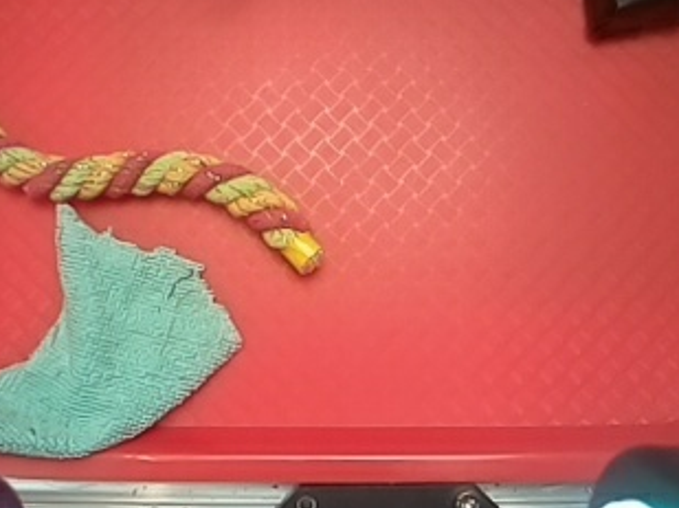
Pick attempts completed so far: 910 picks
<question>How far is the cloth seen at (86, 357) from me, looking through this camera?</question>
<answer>roughly 0.275 m</answer>
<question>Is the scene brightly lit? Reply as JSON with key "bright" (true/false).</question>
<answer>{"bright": true}</answer>
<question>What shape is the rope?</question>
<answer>Long, twisted and gently curved</answer>
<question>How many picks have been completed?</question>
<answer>910 picks</answer>
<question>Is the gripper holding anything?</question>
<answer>No held object can be seen in this view.</answer>
